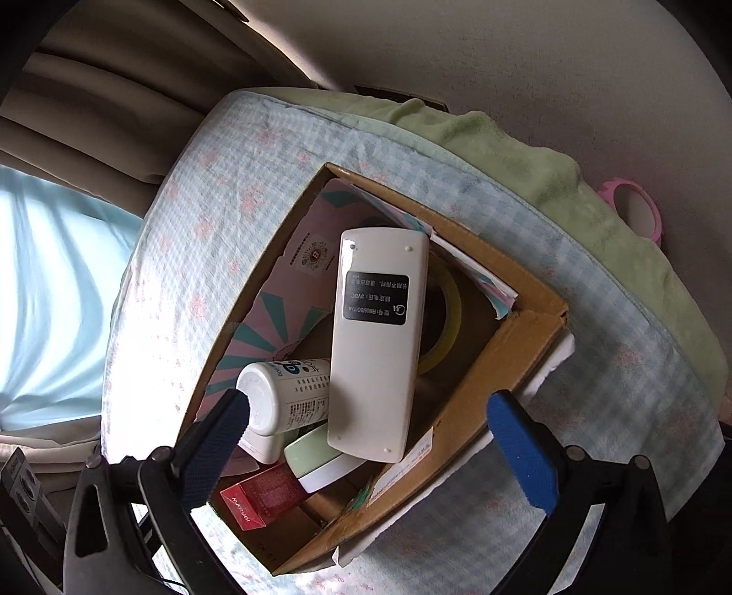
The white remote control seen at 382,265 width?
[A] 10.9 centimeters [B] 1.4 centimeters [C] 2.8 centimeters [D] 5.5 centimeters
D

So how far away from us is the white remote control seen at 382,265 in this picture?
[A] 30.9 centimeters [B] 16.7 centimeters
B

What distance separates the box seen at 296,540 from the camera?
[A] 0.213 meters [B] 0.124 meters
A

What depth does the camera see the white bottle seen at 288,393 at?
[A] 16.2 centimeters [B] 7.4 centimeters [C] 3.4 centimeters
A

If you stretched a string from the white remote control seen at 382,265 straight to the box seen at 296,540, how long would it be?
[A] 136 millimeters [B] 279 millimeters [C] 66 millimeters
B

